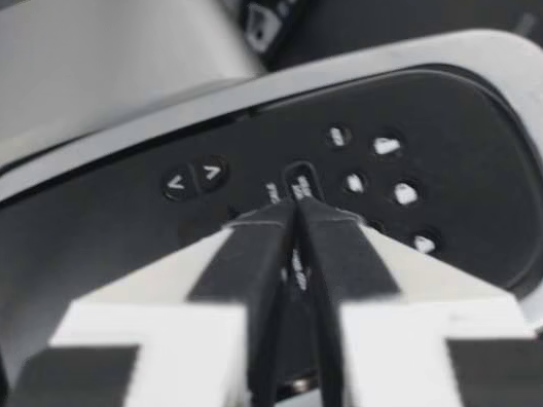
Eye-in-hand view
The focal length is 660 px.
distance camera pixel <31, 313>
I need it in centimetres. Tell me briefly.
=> It's 20.6 centimeters away.
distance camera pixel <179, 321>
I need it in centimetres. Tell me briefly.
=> It's 6.6 centimeters away.
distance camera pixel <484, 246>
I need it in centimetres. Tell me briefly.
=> It's 18.7 centimeters away.
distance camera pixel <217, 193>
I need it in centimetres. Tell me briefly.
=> It's 19.8 centimeters away.
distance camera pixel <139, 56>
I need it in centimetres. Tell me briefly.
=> It's 23.3 centimeters away.
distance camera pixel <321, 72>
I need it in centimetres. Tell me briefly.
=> It's 20.4 centimeters away.
